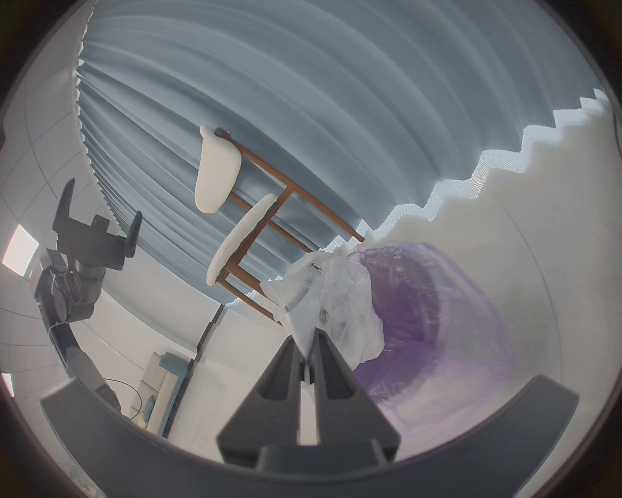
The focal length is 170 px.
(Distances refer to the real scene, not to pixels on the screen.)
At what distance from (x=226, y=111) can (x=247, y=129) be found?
0.371 ft

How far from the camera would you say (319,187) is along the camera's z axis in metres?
0.624

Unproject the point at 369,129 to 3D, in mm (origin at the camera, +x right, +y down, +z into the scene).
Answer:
(159, -317, 377)

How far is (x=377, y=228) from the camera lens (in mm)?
650

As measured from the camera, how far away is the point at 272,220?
85.9 centimetres

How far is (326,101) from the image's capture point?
0.361m

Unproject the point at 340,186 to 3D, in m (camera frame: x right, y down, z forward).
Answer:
(0.107, -0.218, 0.563)

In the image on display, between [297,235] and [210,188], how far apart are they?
1.599 ft

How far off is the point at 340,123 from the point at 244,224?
0.399m

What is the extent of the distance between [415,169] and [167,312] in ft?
12.812

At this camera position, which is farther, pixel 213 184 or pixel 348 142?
pixel 213 184

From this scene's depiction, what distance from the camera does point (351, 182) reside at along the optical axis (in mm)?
565

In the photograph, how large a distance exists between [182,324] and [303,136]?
363.3cm

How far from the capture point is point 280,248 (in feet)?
3.308

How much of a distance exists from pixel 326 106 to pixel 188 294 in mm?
3598

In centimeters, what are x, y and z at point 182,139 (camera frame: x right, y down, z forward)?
(-61.3, -52.4, 59.5)

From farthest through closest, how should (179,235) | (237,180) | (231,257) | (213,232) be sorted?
(179,235) > (213,232) > (237,180) > (231,257)

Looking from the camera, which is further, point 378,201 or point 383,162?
point 378,201

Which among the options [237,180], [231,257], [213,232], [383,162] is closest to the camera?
[231,257]

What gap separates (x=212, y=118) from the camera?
47.4cm

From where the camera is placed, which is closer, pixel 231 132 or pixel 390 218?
pixel 231 132

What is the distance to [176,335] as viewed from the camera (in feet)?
7.968

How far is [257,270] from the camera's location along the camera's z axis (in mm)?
1246
